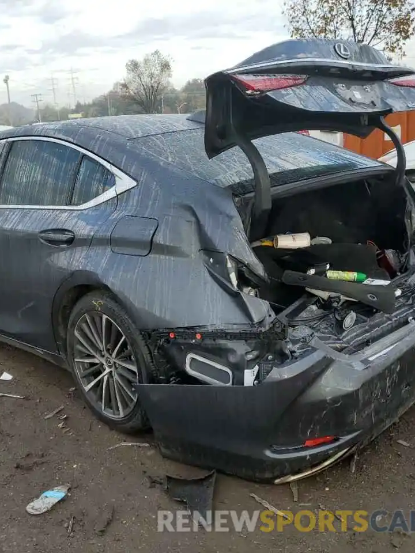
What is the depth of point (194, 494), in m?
2.658
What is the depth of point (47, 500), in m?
2.691
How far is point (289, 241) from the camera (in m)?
3.150
